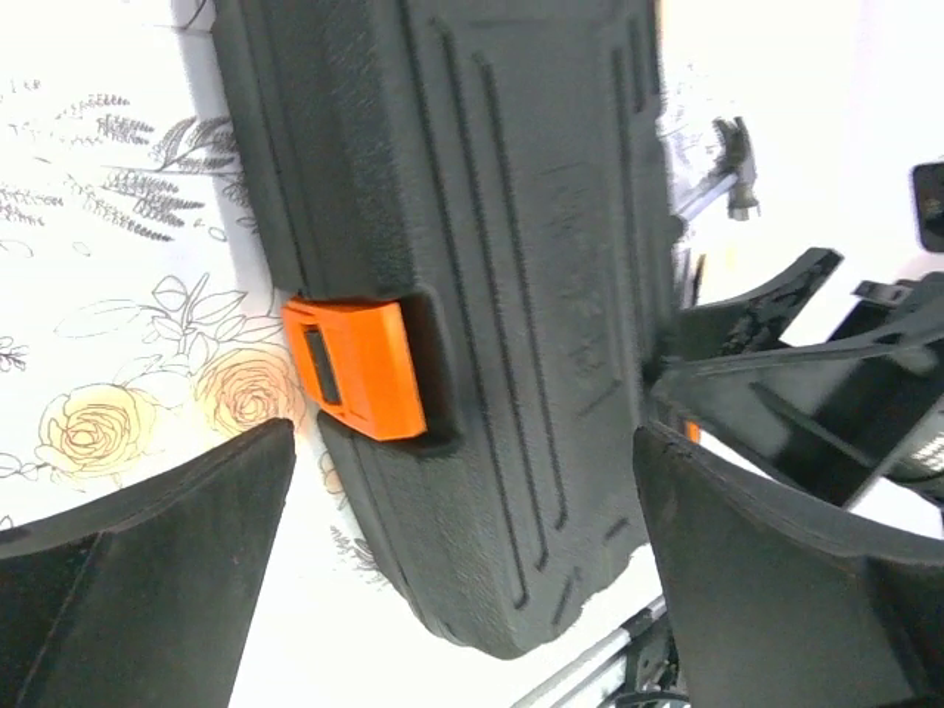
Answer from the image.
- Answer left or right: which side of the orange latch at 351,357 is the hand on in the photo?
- right
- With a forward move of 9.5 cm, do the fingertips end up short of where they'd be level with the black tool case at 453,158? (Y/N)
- N
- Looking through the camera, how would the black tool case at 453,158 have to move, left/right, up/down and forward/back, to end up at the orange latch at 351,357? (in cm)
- left by 2.6 cm, down by 4.8 cm and forward by 0.9 cm
